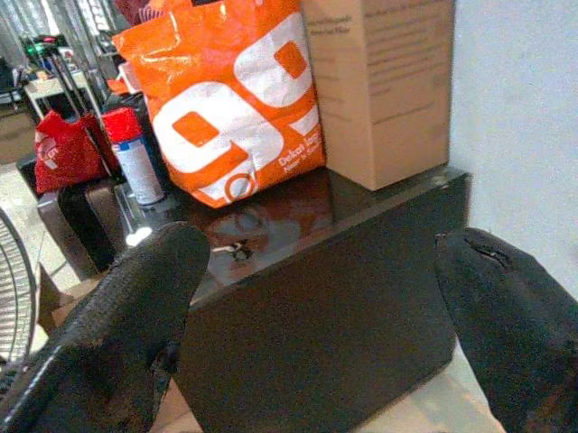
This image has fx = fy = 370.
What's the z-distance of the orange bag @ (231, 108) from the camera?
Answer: around 55.9 cm
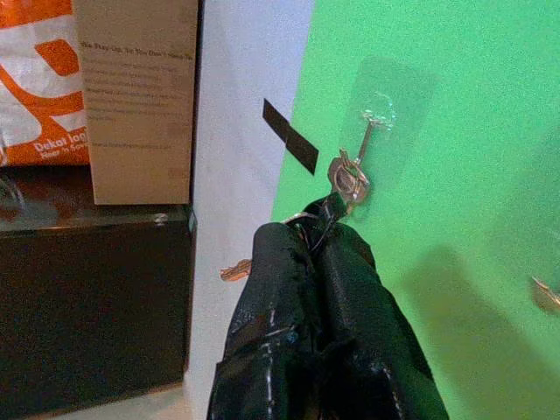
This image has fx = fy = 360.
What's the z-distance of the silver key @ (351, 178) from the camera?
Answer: around 17.8 cm
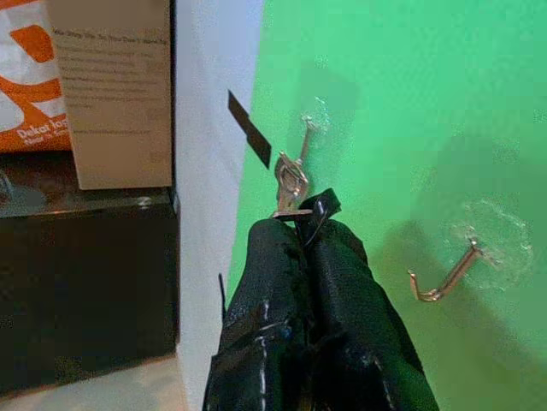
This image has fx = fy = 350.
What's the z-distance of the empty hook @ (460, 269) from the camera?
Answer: around 11.0 cm
